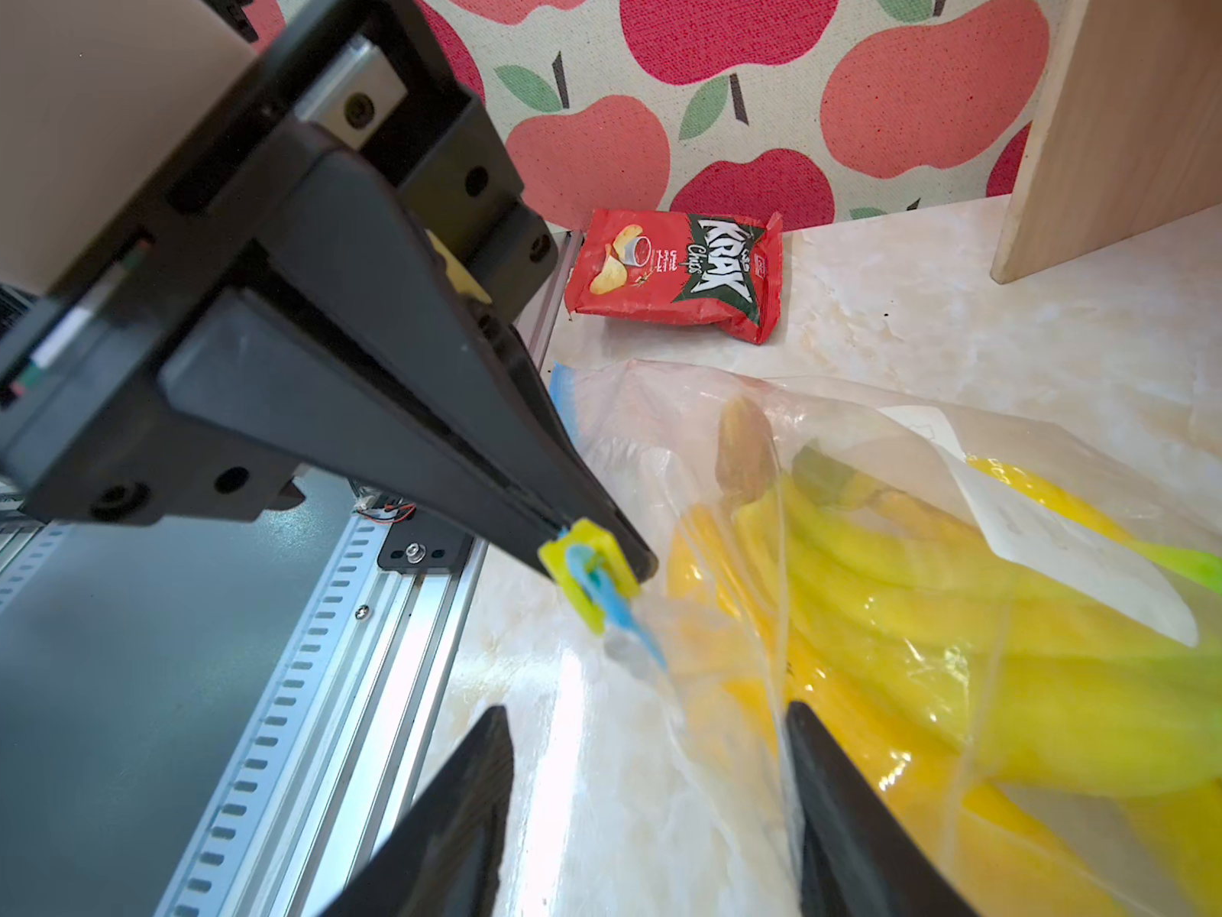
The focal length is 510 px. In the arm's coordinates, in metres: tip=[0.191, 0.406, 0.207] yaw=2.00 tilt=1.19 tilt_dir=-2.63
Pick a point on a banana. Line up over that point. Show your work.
Banana: at (1198, 832)
Going straight down, the gripper lands at: (725, 848)
Offset right in the image ≈ 0.176 m
Offset up in the image ≈ 0.001 m
Image right, in the arm's axes = (cos(yaw), sin(yaw)) = (cos(2.00), sin(2.00)) = (-0.416, 0.909)
Image up, in the arm's axes = (-sin(yaw), cos(yaw)) = (-0.909, -0.416)
Move = offset right × image right + offset up × image up = 0.176 × (-0.416, 0.909) + 0.001 × (-0.909, -0.416) = (-0.074, 0.160) m
Goal = tip + move = (0.191, 0.406) + (-0.074, 0.160) = (0.117, 0.566) m
Length of the move = √((-0.074)² + 0.160²) = 0.176 m
Lined up to begin with (within 0.02 m)? 0.176 ≥ 0.02, so no
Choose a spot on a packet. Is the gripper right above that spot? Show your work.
Packet: at (669, 269)
Going straight down, the gripper lands at: (725, 848)
Offset right in the image ≈ -0.008 m
Offset up in the image ≈ 0.394 m
Image right, in the arm's axes = (cos(yaw), sin(yaw)) = (cos(2.00), sin(2.00)) = (-0.416, 0.909)
Image up, in the arm's axes = (-sin(yaw), cos(yaw)) = (-0.909, -0.416)
Move = offset right × image right + offset up × image up = -0.008 × (-0.416, 0.909) + 0.394 × (-0.909, -0.416) = (-0.355, -0.171) m
Goal = tip + move = (0.191, 0.406) + (-0.355, -0.171) = (-0.164, 0.235) m
Length of the move = √((-0.355)² + (-0.171)²) = 0.394 m
Lined up (within 0.02 m)? 0.394 ≥ 0.02, so no
